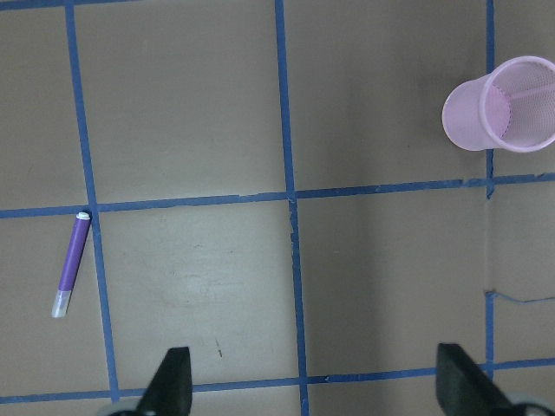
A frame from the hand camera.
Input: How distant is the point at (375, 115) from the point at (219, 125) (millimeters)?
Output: 185 millimeters
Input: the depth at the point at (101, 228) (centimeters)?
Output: 48.9 centimeters
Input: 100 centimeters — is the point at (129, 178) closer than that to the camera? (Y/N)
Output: Y
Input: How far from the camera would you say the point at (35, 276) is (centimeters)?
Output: 49.4 centimeters
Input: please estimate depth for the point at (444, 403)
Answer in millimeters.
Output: 139 millimeters
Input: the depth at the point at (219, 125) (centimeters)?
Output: 47.6 centimeters
